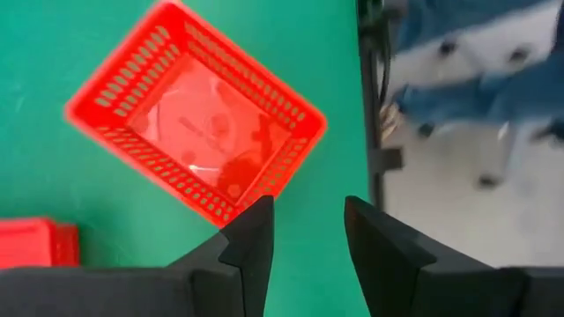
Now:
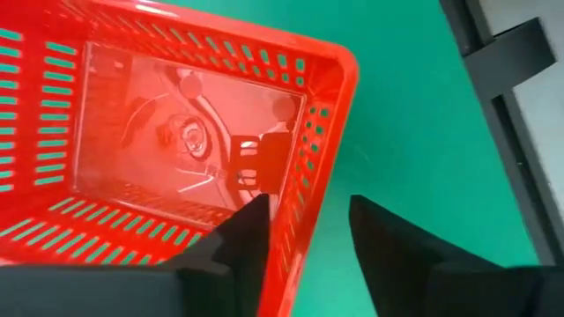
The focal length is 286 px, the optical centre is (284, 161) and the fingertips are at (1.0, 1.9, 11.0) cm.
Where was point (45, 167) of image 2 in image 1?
[124, 104]
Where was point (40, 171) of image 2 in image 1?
[121, 105]
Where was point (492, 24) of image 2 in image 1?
[384, 141]
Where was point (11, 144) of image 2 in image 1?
[129, 85]
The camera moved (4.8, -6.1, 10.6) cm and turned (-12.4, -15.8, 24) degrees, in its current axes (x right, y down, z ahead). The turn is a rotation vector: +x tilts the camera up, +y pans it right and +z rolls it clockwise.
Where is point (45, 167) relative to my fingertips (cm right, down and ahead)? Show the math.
Match in image 1: (124, 104)
Lens distortion: small
Corrected for the turn = (124, 104) rotated by (12.4, 15.8, -24) degrees = (189, 99)
Shift in x = 189 − 45 = 144 px
Pixels from centre = 189 − 284 = -95 px
Depth = (focal length × move right − pixels from centre × move ahead) / shift = (286 × 4.8 − (-95) × 10.6) / 144 = (1372.8 − (-1007)) / 144 = 2379.8 / 144 = 16.5 cm
Right of the camera ≈ -14.0 cm
Down from the camera ≈ 0.4 cm
From the fingertips = (right, down, depth) − fingertips = (-14.0, 0.4, 16.5) − (1.0, 1.9, 11.0) = (-15.0, -1.5, 5.5) cm
Between the fingers? no
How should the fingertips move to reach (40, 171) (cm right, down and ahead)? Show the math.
Match in image 1: (121, 105)
Lens distortion: small
Corrected for the turn = (121, 105) rotated by (12.4, 15.8, -24) degrees = (188, 101)
Shift in x = 188 − 40 = 148 px
Pixels from centre = 188 − 284 = -96 px
Depth = (focal length × move right − pixels from centre × move ahead) / shift = (286 × 4.8 − (-96) × 10.6) / 148 = (1372.8 − (-1017.6)) / 148 = 2390.4 / 148 = 16.2 cm
Right of the camera ≈ -14.0 cm
Down from the camera ≈ 0.6 cm
From the fingertips = (right, down, depth) − fingertips = (-14.0, 0.6, 16.2) − (1.0, 1.9, 11.0) = (-15.0, -1.3, 5.2) cm
Between the fingers? no
